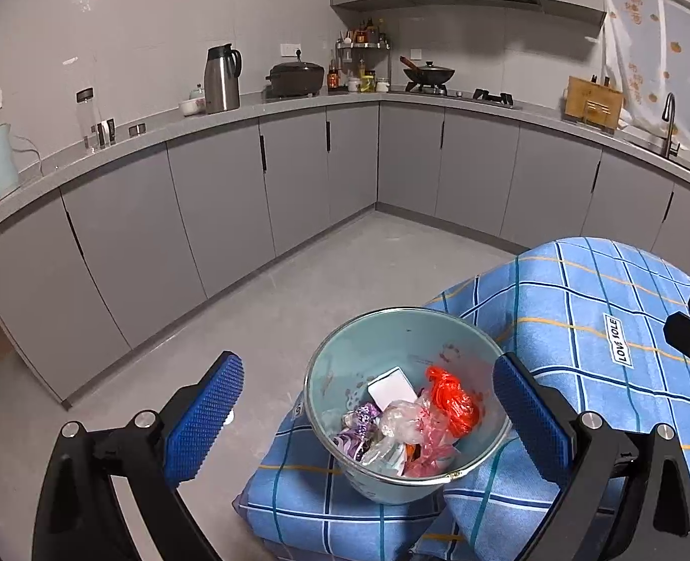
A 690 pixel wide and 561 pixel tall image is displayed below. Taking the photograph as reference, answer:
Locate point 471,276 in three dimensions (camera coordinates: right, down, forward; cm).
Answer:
(62.3, -1.8, 144.3)

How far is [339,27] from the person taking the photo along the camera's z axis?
1733mm

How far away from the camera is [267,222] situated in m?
1.335

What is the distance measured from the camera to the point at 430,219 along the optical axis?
1.804 metres

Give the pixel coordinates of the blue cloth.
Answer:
(592,320)

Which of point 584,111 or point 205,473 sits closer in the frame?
point 205,473

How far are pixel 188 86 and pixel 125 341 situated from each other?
49.09 inches

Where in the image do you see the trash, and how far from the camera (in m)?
(416, 421), 0.322 m

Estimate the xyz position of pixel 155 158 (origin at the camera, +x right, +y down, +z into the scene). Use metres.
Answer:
(-0.621, -0.380, 0.811)

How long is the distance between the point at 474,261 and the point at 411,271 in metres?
0.369

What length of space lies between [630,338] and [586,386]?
0.151 meters

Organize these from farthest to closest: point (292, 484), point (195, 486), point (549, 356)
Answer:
point (195, 486)
point (292, 484)
point (549, 356)

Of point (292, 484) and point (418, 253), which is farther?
point (418, 253)

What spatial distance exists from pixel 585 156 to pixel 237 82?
1534 millimetres

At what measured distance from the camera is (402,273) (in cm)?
147.8

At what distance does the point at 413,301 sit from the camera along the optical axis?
1313 mm

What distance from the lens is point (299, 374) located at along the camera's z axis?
1.032 m

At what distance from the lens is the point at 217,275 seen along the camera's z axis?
1.220 m

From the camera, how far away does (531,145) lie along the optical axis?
1.195 meters
